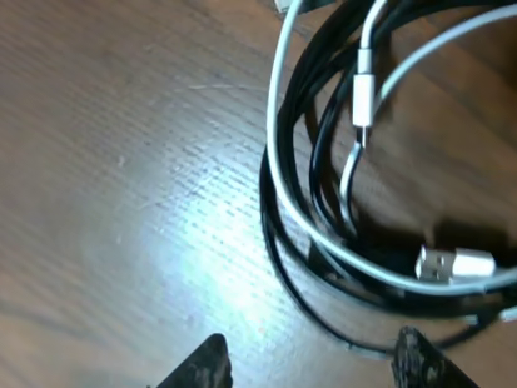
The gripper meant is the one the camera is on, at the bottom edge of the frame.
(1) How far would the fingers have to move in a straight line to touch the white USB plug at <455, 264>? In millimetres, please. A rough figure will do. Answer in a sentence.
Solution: That's about 80 millimeters.
